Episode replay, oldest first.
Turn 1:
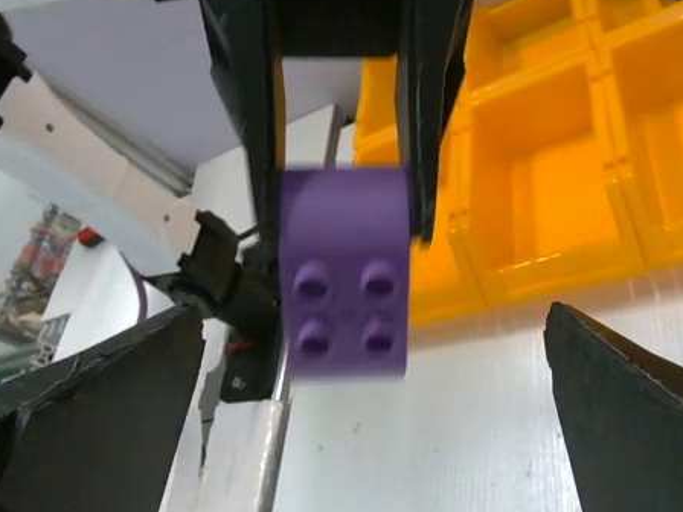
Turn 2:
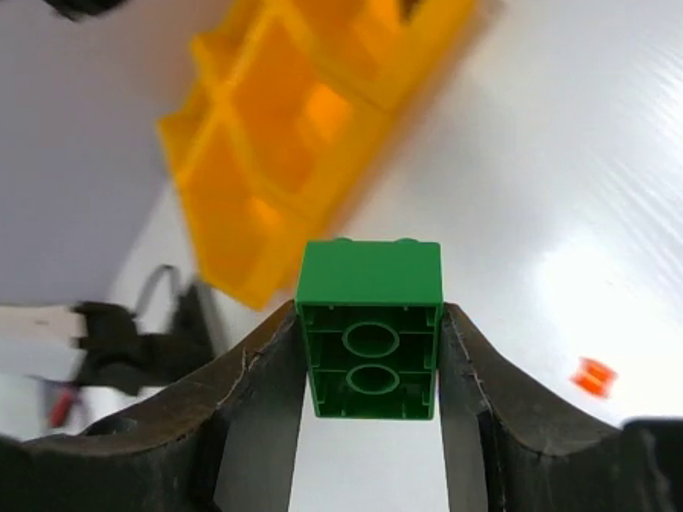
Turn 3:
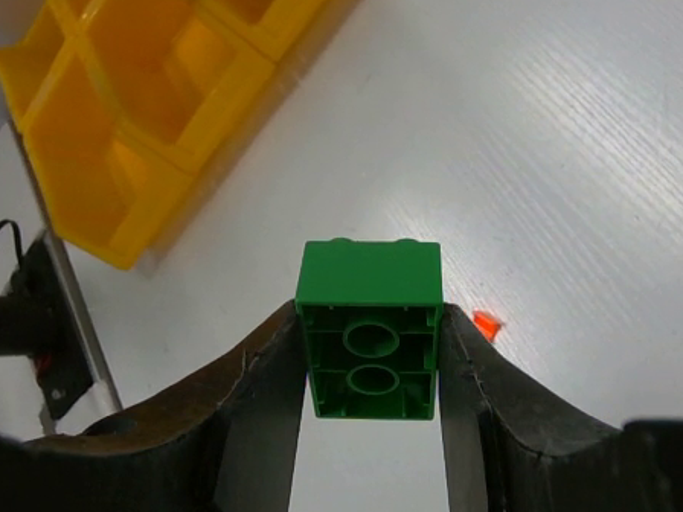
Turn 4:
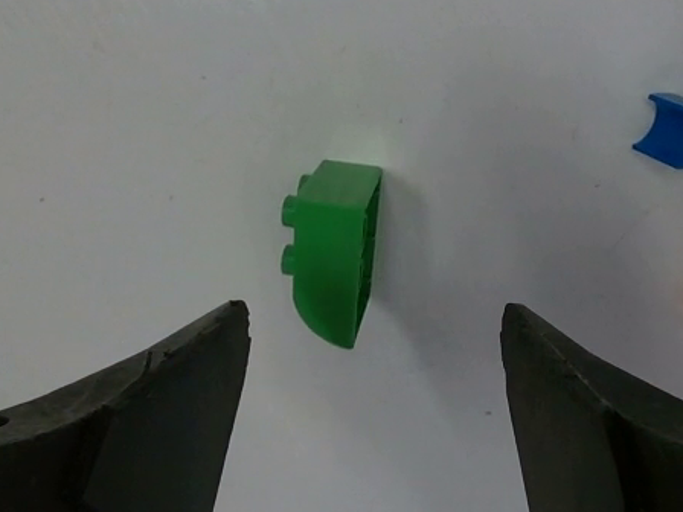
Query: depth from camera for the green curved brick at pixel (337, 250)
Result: Roughly 17 centimeters.
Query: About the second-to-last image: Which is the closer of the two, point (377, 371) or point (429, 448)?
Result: Point (377, 371).
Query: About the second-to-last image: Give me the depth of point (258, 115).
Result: Roughly 51 centimeters.
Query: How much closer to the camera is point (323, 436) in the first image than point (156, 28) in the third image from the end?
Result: 19 centimeters.
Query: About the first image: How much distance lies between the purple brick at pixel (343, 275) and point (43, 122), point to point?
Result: Roughly 38 centimeters.
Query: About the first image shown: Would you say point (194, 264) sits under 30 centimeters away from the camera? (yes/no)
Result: No.
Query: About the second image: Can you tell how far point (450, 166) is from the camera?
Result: Roughly 46 centimeters.
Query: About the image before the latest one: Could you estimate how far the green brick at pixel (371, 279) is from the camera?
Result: Roughly 13 centimeters.
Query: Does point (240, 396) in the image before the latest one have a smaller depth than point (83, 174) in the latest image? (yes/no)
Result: Yes.
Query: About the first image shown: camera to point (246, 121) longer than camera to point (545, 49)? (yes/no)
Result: No.
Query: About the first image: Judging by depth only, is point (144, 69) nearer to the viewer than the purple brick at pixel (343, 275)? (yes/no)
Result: No.
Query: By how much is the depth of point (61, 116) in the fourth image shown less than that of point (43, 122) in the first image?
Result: 24 centimeters.
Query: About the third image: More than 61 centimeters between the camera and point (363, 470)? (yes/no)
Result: No.
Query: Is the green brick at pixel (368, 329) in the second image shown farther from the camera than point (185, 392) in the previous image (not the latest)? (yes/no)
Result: Yes.
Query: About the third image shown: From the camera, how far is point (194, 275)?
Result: Roughly 54 centimeters.
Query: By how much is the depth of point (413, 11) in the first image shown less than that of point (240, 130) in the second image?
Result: 45 centimeters.
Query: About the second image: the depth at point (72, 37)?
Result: Roughly 71 centimeters.
